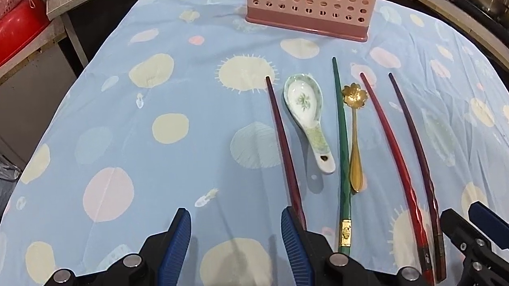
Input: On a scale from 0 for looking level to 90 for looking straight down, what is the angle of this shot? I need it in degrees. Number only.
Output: 54
